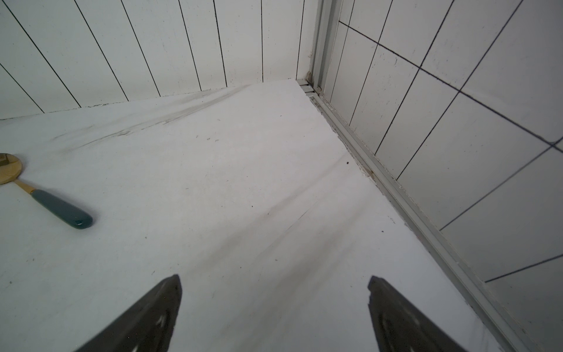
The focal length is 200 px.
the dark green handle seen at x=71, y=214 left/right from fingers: Left: 0.205 meters
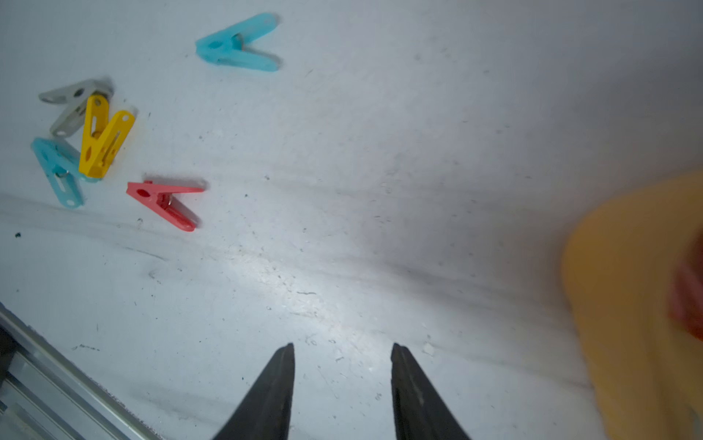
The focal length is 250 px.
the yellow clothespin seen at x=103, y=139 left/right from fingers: Left: 0.188 meters
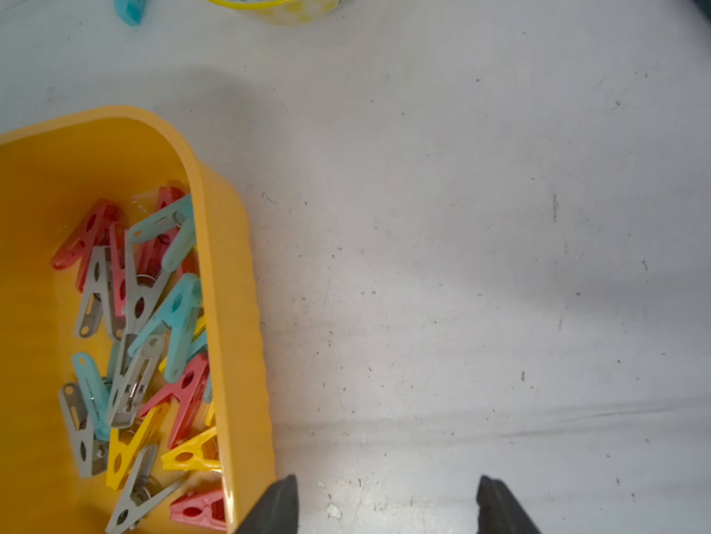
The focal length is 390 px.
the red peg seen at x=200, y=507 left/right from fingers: Left: 0.111 meters
